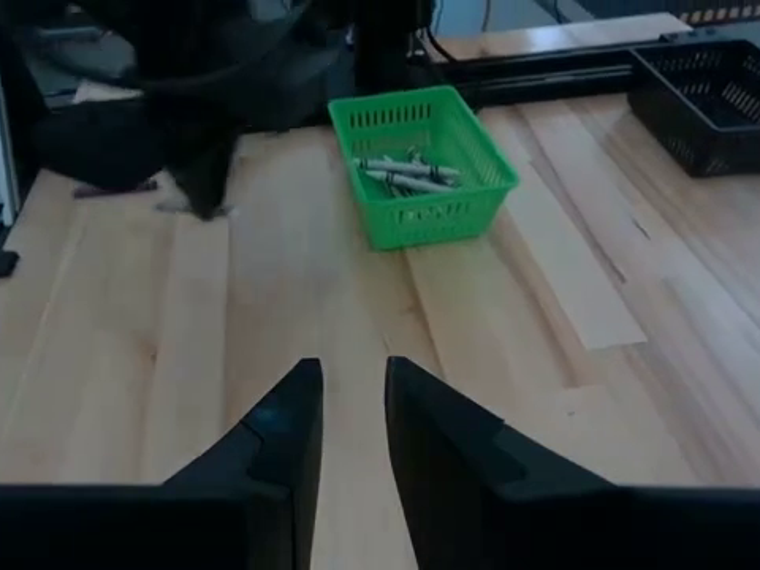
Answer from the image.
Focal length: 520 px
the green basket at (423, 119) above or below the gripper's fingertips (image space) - above
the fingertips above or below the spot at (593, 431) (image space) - above
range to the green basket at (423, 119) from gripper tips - 408 mm
